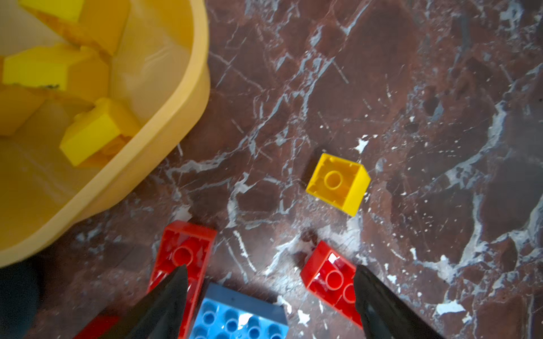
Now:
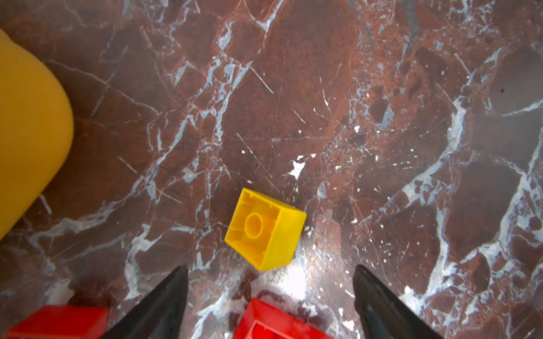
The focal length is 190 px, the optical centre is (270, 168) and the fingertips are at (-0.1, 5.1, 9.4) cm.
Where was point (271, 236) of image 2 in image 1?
[352, 185]
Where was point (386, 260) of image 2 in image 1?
[427, 230]
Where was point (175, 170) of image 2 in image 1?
[270, 134]
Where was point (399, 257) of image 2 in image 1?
[438, 229]
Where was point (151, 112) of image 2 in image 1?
[257, 89]
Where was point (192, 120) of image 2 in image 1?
[286, 98]
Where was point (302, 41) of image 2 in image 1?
[374, 45]
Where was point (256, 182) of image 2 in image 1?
[329, 151]
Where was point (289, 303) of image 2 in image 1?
[346, 252]
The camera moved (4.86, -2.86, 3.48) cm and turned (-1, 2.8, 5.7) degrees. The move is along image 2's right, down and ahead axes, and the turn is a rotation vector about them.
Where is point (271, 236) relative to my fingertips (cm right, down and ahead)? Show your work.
Match in image 1: (352, 185)
Lens distortion: small
Without the rotation = (352, 185) rotated by (1, -2.8, -5.7) degrees = (342, 174)
Parallax in x = 342 - 271 = 71 px
Pixels from centre = 342 - 270 = 72 px
Depth = (focal length · move right - pixels from centre · move ahead) / parallax = (190 · 4.86 - 72 · 3.48) / 71 = (923.4 - 250.56) / 71 = 672.84 / 71 = 9.5 cm
Right of the camera ≈ 0.0 cm
Down from the camera ≈ 3.1 cm
Offset = (right, down, depth) - fingertips = (0.0, 3.1, 9.5) - (-0.1, 5.1, 9.4) = (0.1, -2.0, 0.1) cm
Between the fingers? maybe
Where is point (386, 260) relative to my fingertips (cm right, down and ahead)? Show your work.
Match in image 1: (427, 230)
Lens distortion: small
Without the rotation = (427, 230) rotated by (1, -2.8, -5.7) degrees = (416, 209)
Parallax in y = 209 - 260 = -51 px
Pixels from centre = 209 - 168 = 41 px
Depth = (focal length · move down - pixels from centre · move ahead) / parallax = (190 · (-2.86) - 41 · 3.48) / (-51) = (-543.4 - 142.68) / (-51) = -686.08 / (-51) = 13.5 cm
Right of the camera ≈ 8.3 cm
Down from the camera ≈ 6.1 cm
Offset = (right, down, depth) - fingertips = (8.3, 6.1, 13.5) - (-0.1, 5.1, 9.4) = (8.4, 1.0, 4.1) cm
Between the fingers? no
